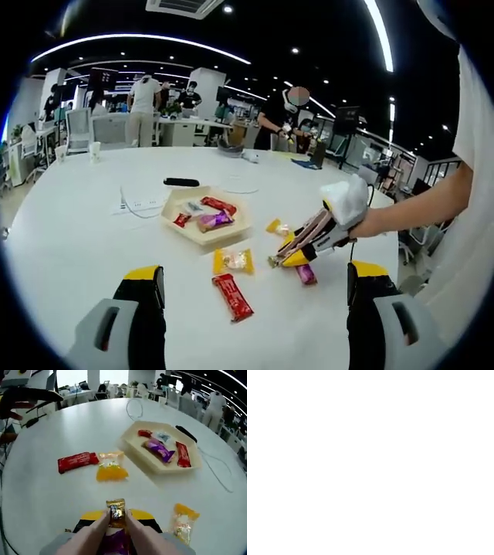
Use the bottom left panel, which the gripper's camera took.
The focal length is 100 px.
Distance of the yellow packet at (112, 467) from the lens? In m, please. 0.166 m
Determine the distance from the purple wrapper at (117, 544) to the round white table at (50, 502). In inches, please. 5.0 in
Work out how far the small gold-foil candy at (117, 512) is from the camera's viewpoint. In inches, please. 4.8 in
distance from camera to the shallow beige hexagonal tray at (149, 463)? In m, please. 0.177 m
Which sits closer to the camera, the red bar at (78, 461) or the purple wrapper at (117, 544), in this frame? the purple wrapper
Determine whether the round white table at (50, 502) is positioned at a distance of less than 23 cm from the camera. yes
